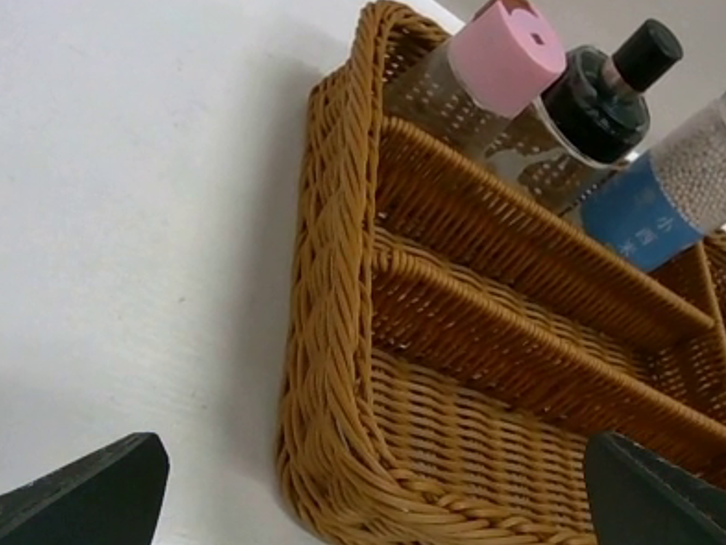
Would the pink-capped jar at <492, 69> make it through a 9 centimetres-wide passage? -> Yes
